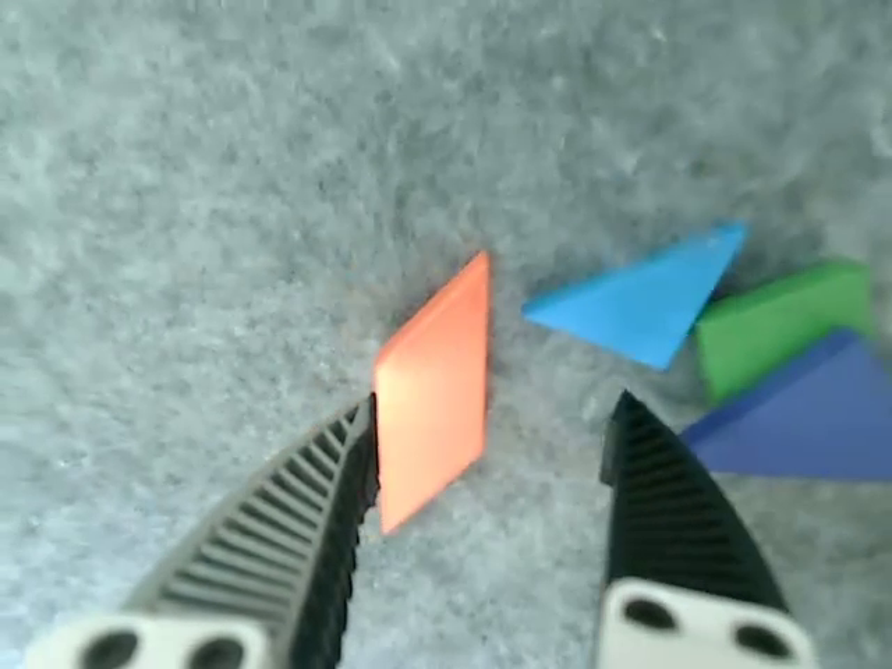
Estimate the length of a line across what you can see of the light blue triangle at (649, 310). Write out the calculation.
Physical span ≈ 2.3 cm
Opposite edges: (632, 264), (669, 363)
Span in pixels = √((669 - 632)² + (363 - 264)²) = 106 px
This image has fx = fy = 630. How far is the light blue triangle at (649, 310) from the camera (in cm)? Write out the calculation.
Distance from the camera = focal length × physical span / span in pixels = 630 × 2.3 / 106 = 13.7 cm
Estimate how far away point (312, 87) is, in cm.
12.6
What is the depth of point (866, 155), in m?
0.129
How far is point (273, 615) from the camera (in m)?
0.077
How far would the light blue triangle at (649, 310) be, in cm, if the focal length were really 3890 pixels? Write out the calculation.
Distance from the camera = focal length × physical span / span in pixels = 3890 × 2.3 / 106 = 84.4 cm
